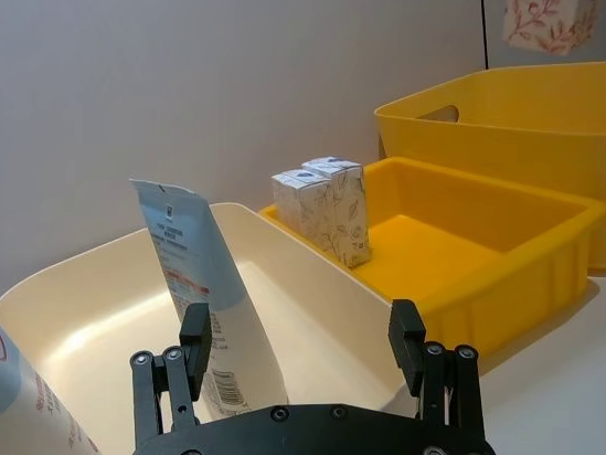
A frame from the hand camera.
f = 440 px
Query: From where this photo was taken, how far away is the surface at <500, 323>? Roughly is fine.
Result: Approx. 29 centimeters.
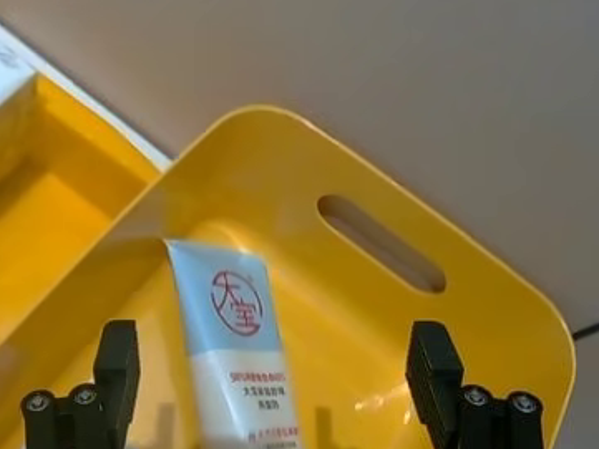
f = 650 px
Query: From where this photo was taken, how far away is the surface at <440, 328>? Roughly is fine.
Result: Approx. 17 centimeters.
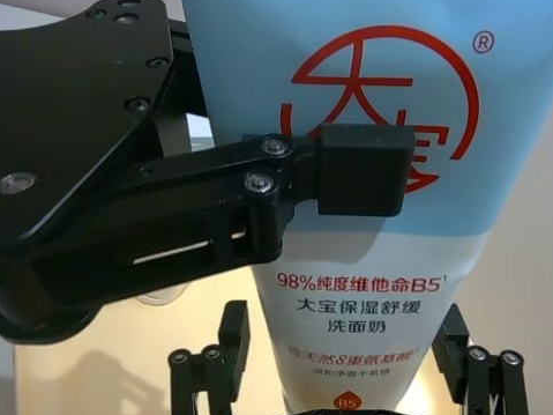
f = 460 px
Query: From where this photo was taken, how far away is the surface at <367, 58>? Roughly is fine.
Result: Approx. 8 centimeters.
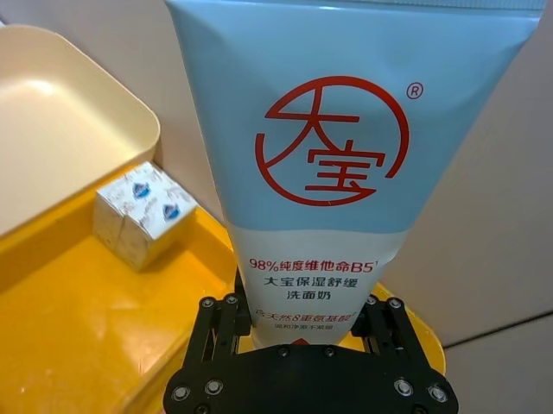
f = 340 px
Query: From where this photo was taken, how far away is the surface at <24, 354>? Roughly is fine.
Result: Approx. 31 centimeters.
